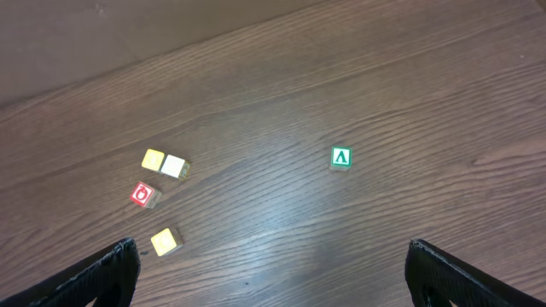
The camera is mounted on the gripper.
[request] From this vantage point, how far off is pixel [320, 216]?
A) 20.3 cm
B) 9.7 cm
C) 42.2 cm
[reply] C
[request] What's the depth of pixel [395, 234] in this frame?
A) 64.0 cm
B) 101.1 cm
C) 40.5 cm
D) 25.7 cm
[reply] C
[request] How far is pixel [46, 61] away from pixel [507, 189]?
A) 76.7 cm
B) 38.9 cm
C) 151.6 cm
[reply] A
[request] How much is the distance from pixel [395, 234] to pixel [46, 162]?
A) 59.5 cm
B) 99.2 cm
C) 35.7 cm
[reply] A
